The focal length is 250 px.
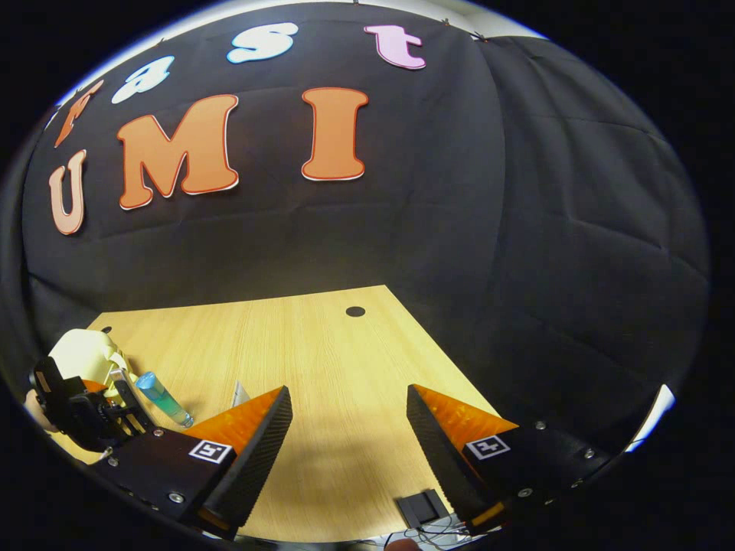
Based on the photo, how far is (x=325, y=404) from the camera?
343 millimetres

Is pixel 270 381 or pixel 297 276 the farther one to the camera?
pixel 297 276

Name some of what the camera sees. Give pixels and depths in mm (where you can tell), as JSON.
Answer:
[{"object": "wooden table", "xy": [309, 360], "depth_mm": 449}, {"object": "suitcase", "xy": [80, 352]}, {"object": "bottle", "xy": [163, 399], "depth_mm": 213}]

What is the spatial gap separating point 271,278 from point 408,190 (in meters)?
0.482

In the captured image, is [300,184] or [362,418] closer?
[362,418]

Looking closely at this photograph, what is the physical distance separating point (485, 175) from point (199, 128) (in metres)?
0.785

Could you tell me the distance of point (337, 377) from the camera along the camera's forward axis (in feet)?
1.334

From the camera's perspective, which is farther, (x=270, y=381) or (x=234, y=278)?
(x=234, y=278)

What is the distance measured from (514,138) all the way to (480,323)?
710 mm

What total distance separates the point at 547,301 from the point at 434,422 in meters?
0.691

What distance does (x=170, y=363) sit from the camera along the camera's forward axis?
37.5cm

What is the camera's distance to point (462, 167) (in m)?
0.627

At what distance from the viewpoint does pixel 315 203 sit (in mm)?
594

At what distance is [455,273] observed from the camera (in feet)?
2.584

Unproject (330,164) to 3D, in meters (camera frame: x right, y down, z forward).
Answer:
(-0.086, -0.318, 0.554)

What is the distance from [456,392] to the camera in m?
0.366

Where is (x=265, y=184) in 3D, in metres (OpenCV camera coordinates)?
(-0.242, -0.254, 0.524)

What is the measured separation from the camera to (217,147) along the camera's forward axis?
42.6cm
